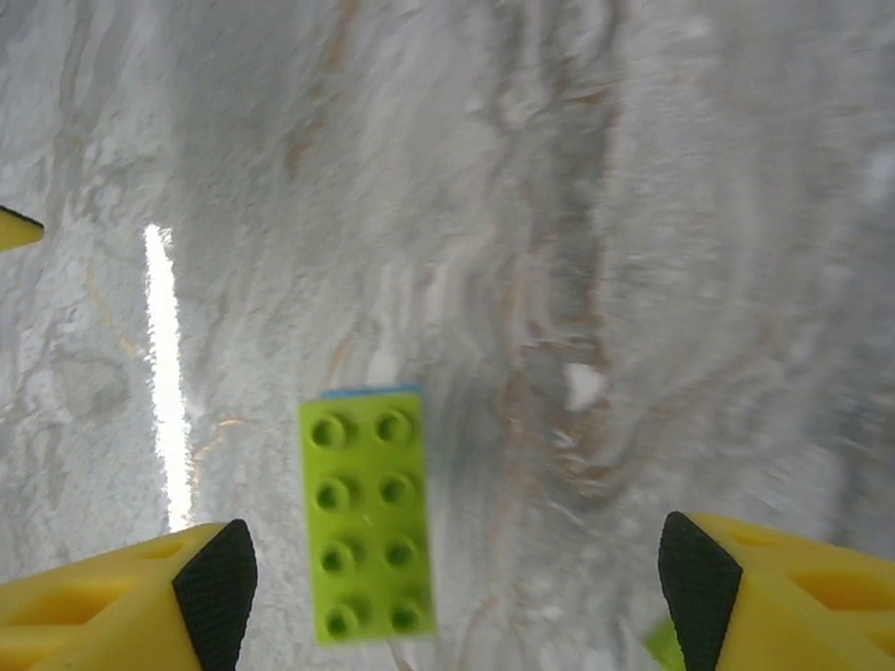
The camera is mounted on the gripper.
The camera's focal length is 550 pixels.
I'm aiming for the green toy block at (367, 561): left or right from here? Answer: Left.
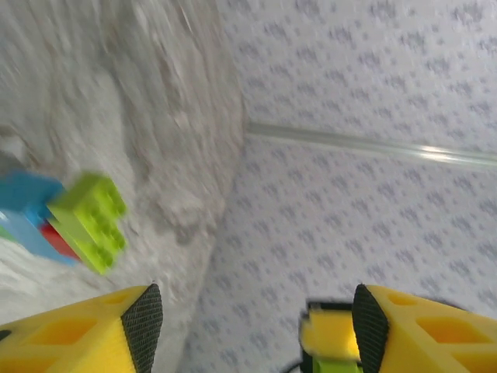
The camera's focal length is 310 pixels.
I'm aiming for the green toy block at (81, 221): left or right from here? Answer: Left.
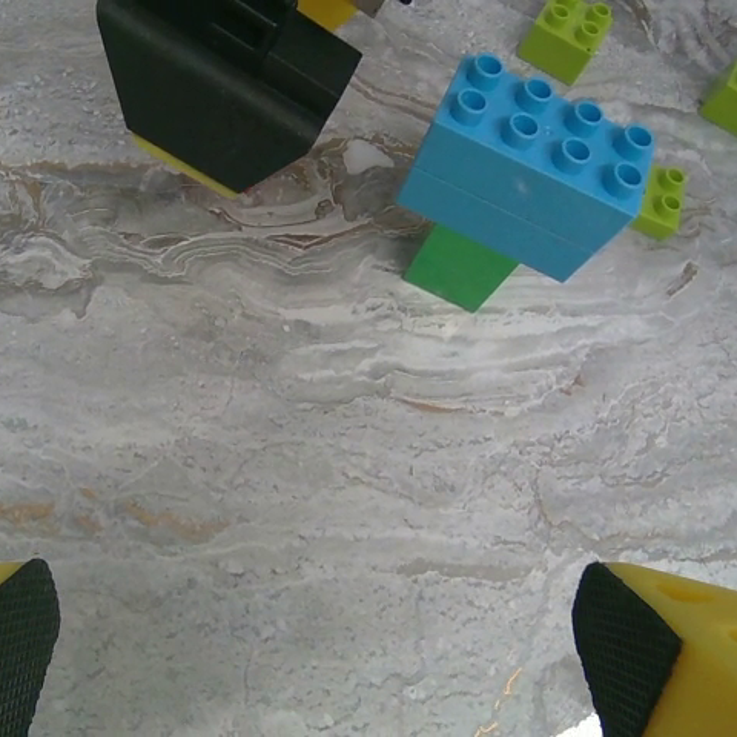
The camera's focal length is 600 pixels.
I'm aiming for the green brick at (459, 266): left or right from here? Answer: Right.
